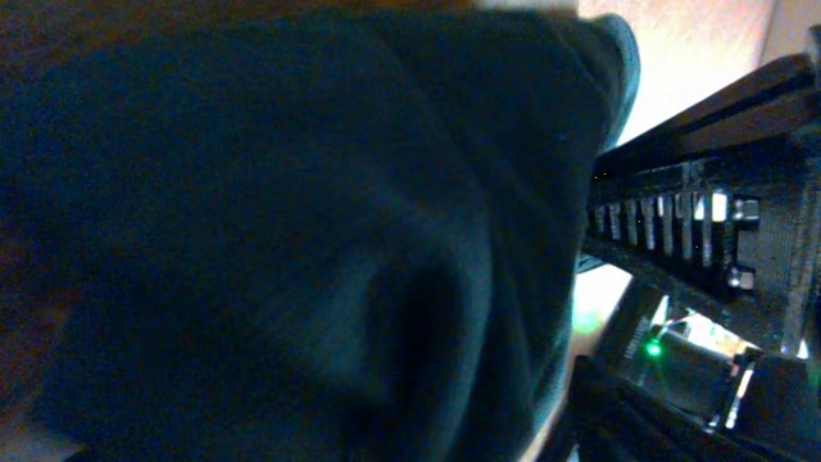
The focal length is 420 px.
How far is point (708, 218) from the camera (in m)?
0.109
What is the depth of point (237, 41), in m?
0.073
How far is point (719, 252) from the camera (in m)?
0.112
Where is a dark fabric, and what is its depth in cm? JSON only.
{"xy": [298, 184], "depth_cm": 6.7}
